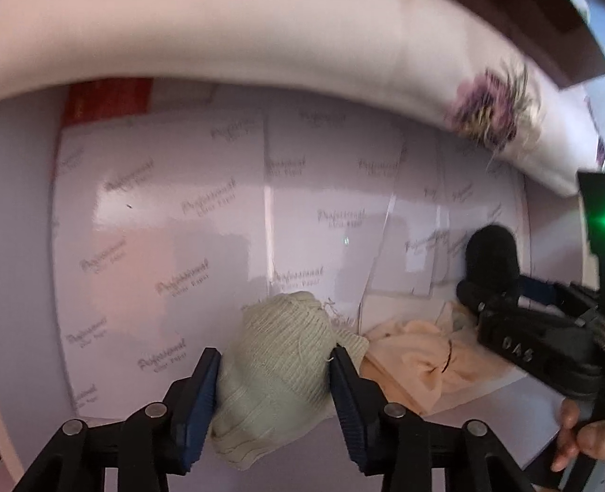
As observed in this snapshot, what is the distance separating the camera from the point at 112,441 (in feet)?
0.175

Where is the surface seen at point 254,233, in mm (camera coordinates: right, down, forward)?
(-30, -8, 178)

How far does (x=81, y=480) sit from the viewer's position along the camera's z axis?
0.115ft

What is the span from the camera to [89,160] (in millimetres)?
146

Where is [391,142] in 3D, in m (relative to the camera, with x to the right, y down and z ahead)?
(0.069, -0.080, 0.207)

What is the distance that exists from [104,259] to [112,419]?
0.114 metres

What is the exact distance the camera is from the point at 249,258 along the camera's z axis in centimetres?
17.6

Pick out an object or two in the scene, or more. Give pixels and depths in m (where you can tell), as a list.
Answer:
- lilac table (17, 278)
- purple embroidered flower (493, 109)
- peach cloth (422, 358): 0.170 m

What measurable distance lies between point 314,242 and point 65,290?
6.65 inches

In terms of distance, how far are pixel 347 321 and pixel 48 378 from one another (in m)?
0.222

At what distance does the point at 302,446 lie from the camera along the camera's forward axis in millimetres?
160

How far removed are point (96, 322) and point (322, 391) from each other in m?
0.144

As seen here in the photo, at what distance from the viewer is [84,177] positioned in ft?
0.476

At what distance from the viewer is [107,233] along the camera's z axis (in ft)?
0.491

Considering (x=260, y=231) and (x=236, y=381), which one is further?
(x=260, y=231)

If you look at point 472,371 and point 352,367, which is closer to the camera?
point 352,367

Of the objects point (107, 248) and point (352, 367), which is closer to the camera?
point (352, 367)

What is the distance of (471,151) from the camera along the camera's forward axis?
0.233 m
